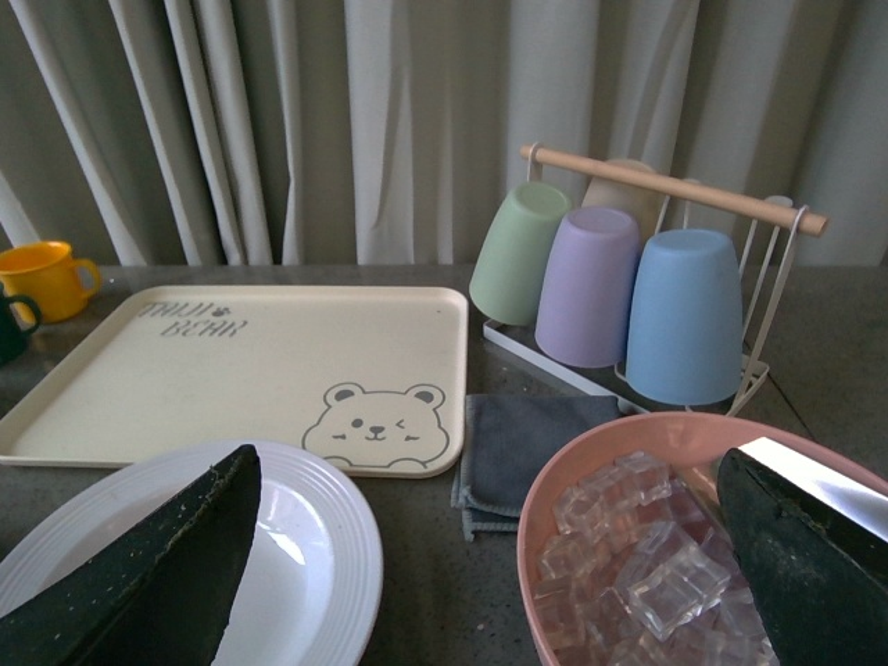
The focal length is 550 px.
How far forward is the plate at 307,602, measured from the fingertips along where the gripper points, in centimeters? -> Around 11.9 centimeters to go.
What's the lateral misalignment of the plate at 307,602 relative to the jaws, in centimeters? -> Looks like 8.6 centimeters left.
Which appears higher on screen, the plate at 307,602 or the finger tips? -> In the image, the finger tips appear higher than the plate at 307,602.
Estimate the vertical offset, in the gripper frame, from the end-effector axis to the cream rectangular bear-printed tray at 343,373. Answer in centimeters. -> The gripper should go 21.0 centimeters down.
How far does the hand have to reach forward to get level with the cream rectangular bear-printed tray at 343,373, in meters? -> 0.345 meters or so.
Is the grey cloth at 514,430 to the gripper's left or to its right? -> Right, judging by the image.
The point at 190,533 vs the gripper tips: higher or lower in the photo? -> The point at 190,533 is lower in the photo.
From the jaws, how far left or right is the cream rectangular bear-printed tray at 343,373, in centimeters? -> My estimate is 10.1 centimeters left.
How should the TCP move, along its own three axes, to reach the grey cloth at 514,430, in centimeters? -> Move the gripper 4.4 centimeters right, 20.0 centimeters down and 25.2 centimeters forward.
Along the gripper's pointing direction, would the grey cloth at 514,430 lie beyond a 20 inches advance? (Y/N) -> N
